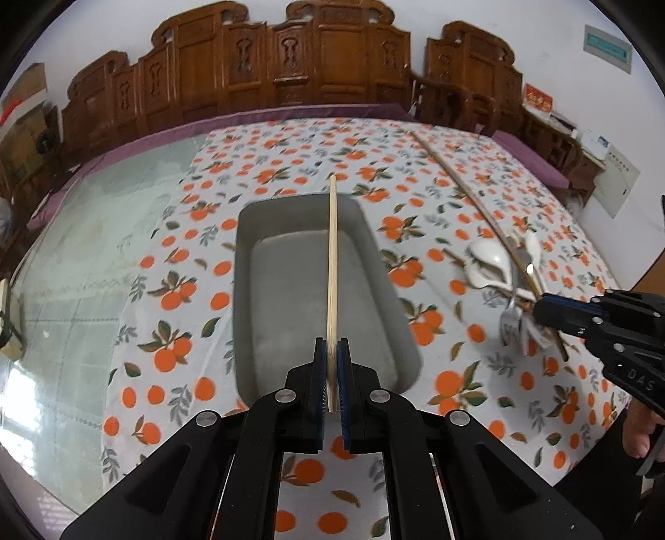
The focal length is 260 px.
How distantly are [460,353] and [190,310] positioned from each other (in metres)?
0.269

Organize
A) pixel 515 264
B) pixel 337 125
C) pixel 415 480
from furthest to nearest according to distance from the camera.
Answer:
pixel 337 125, pixel 515 264, pixel 415 480

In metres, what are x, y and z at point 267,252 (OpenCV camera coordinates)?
(-0.072, -0.033, 0.275)

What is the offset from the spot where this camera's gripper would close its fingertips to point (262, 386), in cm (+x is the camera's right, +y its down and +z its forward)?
(-5.7, 5.0, 6.1)

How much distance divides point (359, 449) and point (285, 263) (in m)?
0.220

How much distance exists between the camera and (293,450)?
6.7 cm

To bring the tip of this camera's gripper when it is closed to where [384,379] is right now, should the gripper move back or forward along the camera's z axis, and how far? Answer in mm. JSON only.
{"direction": "forward", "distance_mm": 70}

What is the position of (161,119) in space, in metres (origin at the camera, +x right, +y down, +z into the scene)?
(-0.884, -0.845, 0.896)

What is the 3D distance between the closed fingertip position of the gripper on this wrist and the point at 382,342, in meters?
0.102

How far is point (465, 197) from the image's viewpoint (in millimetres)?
373

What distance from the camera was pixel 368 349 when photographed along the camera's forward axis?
0.710ft

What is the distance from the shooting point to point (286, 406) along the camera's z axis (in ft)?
0.246

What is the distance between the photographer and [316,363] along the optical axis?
100 millimetres

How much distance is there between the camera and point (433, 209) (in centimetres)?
34.2

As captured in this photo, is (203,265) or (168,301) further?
(203,265)

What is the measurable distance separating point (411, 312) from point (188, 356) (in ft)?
0.714

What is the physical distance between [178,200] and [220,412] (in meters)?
0.329

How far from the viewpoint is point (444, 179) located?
40.1 cm

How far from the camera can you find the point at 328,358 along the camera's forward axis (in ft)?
0.377

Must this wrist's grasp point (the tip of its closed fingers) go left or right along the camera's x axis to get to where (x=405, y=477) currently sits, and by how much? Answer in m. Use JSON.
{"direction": "right", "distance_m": 0.018}

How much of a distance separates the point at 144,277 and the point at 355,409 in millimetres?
298

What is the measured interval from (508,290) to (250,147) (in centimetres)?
51.5

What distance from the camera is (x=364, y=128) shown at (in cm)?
52.8

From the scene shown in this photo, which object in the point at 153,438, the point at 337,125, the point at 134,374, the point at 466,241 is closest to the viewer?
the point at 153,438

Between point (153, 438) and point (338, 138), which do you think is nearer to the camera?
point (153, 438)

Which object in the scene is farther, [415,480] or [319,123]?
[319,123]

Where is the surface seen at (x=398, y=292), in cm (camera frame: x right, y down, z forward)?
(6.7, 1.0, 25.3)
